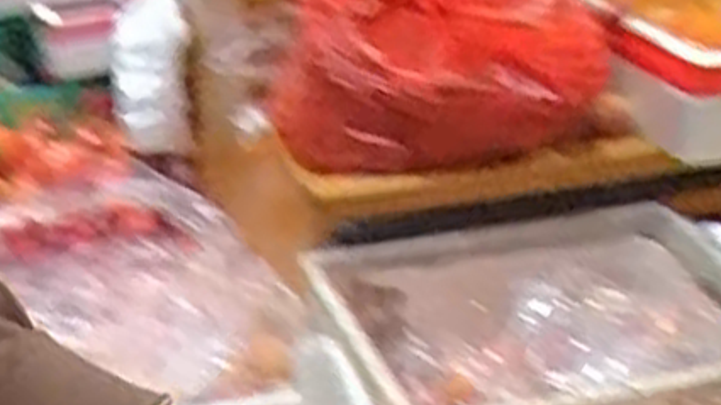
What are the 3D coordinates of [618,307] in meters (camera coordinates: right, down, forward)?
(0.290, 0.118, 1.323)

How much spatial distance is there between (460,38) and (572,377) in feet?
1.391

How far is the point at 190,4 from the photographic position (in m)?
2.066

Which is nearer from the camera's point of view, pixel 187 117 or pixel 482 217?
pixel 482 217

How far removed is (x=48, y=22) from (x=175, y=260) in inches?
31.61

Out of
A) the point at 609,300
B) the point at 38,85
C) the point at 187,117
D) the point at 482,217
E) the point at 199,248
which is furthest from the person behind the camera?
the point at 38,85

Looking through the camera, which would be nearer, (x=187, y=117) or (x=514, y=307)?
(x=514, y=307)

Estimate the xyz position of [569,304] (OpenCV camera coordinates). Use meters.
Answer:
(0.232, 0.113, 1.314)

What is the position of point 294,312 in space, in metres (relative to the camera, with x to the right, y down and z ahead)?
(-0.085, 0.141, 1.520)

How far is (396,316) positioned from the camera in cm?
143.0

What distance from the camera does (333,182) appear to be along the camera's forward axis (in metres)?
1.419

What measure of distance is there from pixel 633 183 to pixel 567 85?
0.220m

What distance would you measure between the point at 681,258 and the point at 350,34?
49.3 centimetres

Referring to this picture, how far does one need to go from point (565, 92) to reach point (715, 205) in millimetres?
259

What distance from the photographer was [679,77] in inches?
56.42

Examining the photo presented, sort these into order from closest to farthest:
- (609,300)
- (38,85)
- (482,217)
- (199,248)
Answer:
1. (609,300)
2. (482,217)
3. (199,248)
4. (38,85)

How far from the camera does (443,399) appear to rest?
1.318 metres

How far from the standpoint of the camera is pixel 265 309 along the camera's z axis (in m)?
1.551

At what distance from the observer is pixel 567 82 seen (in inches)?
52.99

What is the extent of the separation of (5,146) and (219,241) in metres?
0.619

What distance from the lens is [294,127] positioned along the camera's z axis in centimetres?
144.9

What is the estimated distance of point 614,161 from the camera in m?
1.490

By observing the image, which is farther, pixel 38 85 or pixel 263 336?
pixel 38 85
